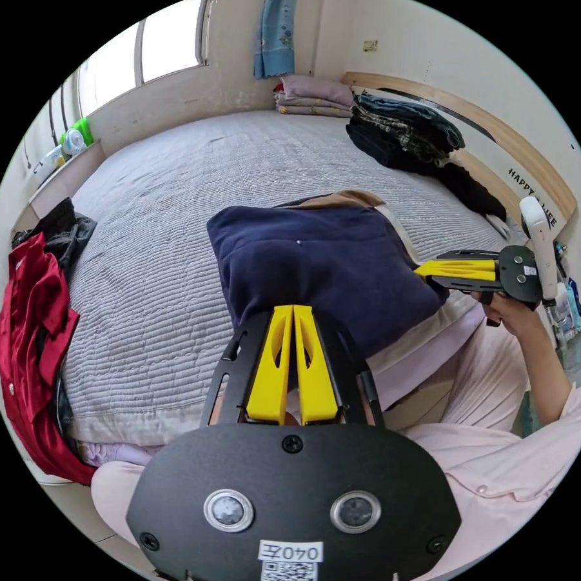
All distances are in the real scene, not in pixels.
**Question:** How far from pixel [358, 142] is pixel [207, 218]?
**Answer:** The segment joining pixel [207, 218] and pixel [358, 142] has a length of 0.771 m.

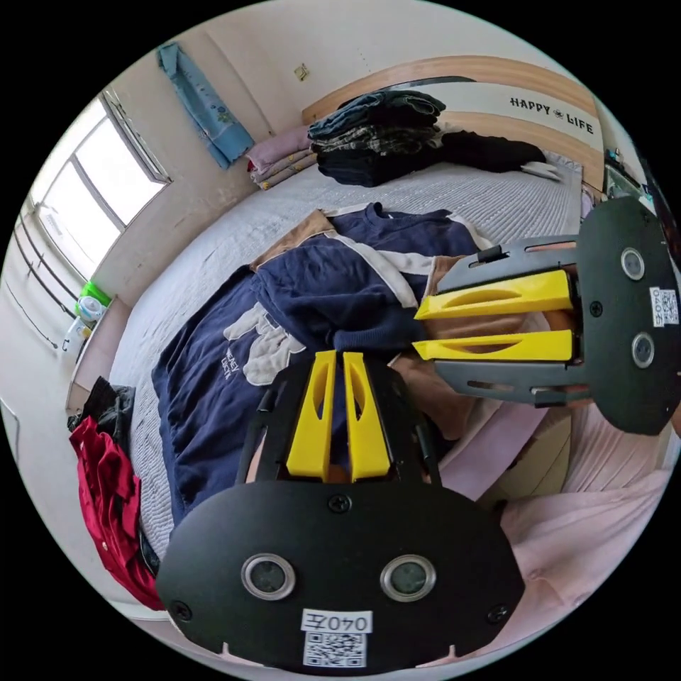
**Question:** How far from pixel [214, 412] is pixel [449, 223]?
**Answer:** The segment joining pixel [449, 223] and pixel [214, 412] has a length of 0.445 m.

